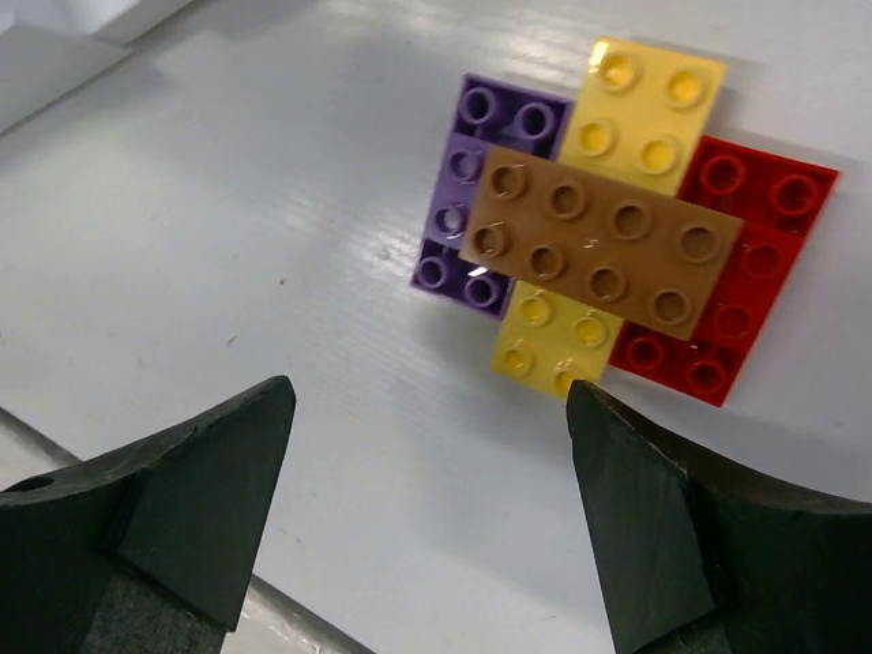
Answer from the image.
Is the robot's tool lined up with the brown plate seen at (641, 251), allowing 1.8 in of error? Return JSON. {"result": false}
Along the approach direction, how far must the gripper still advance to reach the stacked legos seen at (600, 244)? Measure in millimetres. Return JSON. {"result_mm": 19}
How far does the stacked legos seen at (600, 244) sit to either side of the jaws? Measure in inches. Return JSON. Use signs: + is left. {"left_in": -1.7}
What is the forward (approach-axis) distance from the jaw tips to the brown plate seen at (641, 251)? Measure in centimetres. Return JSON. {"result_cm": 1.5}
